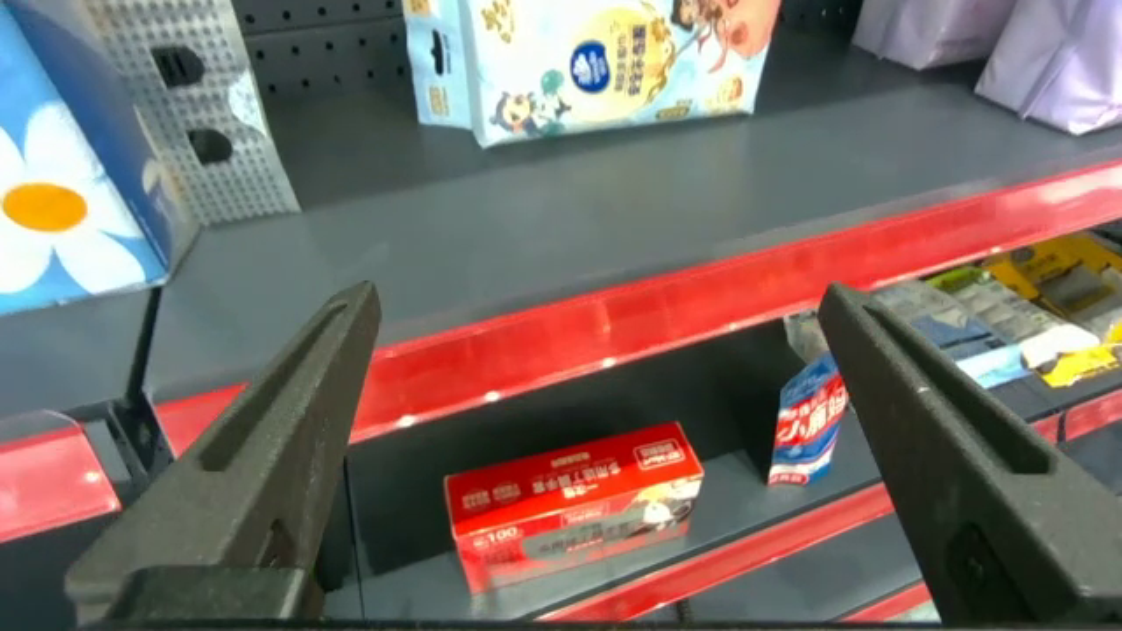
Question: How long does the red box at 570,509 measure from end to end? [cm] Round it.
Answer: close to 24cm

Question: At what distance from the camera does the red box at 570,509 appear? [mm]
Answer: It's roughly 517mm from the lens.

